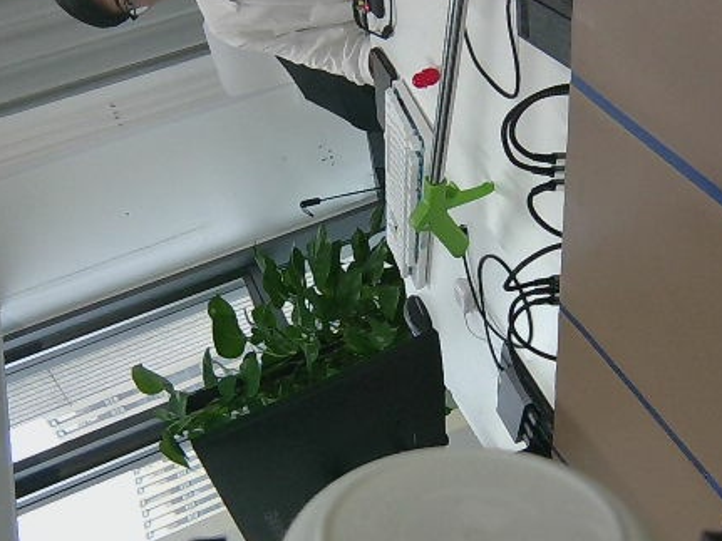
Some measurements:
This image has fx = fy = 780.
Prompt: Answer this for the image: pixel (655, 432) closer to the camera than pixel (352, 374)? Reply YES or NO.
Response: YES.

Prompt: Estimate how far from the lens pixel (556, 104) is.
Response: Approximately 729 millimetres.

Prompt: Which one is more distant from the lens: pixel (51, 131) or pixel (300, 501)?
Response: Pixel (51, 131).

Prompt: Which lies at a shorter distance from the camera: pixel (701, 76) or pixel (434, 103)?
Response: Pixel (701, 76).

